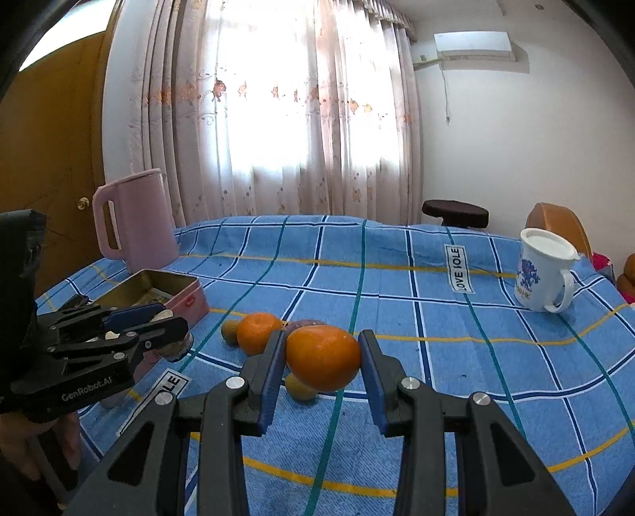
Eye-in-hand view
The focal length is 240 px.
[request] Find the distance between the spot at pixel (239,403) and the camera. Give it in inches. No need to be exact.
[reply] 3 in
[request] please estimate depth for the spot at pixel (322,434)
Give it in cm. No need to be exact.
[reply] 15 cm
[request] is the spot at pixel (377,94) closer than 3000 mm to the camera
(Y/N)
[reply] Y
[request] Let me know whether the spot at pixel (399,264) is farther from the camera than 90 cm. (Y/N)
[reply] N
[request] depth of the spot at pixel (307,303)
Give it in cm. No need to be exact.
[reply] 31 cm
